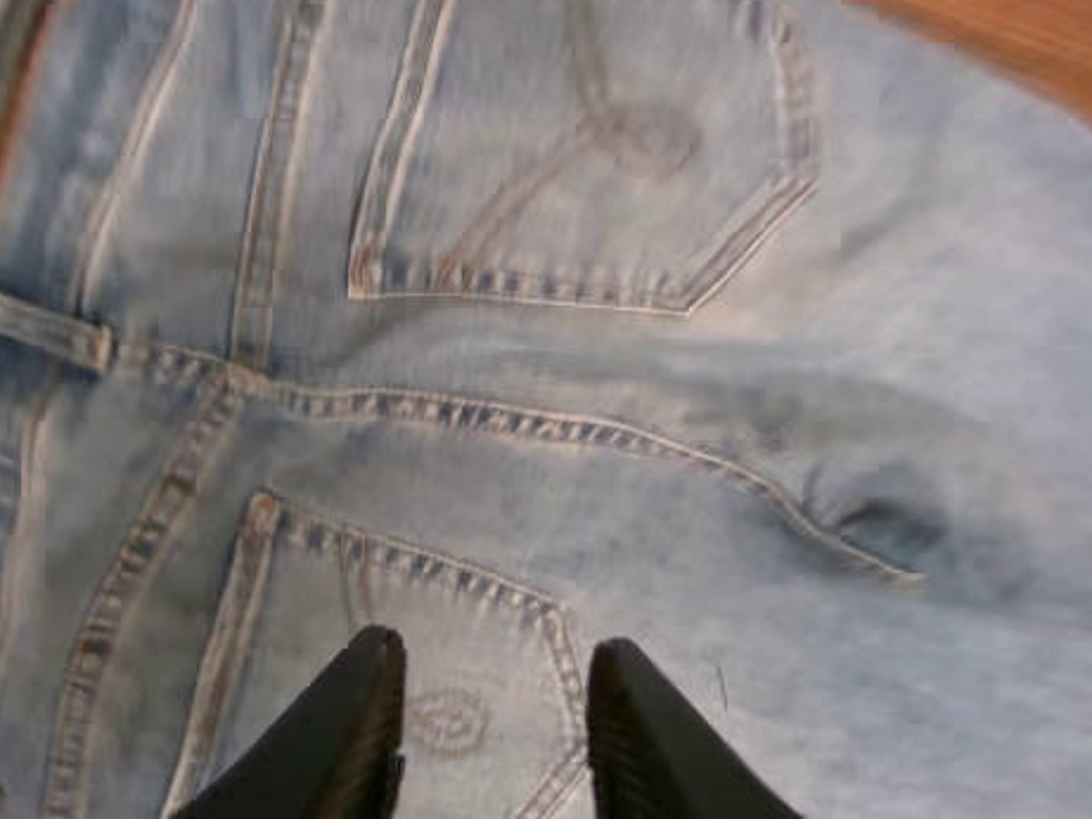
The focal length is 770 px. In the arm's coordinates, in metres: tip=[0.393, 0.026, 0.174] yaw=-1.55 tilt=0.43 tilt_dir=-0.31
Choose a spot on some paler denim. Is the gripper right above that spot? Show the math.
Paler denim: at (572, 308)
Spot straight below the gripper: (424, 461)
Gap right in the image ≈ 0.052 m
Gap up in the image ≈ 0.055 m
Image right, in the arm's axes = (cos(yaw), sin(yaw)) = (cos(-1.55), sin(-1.55)) = (0.021, -1.000)
Image up, in the arm's axes = (-sin(yaw), cos(yaw)) = (1.000, 0.021)
Move = gap right * image right + gap up * image up = 0.052 * (0.021, -1.000) + 0.055 * (1.000, 0.021) = (0.056, -0.051) m
Goal = tip + move = (0.393, 0.026) + (0.056, -0.051) = (0.449, -0.025) m
Distance to move = sqrt(0.056^2 + (-0.051)^2) = 0.076 m
Lined up (within 0.02 m)? 0.076 >= 0.02, so no
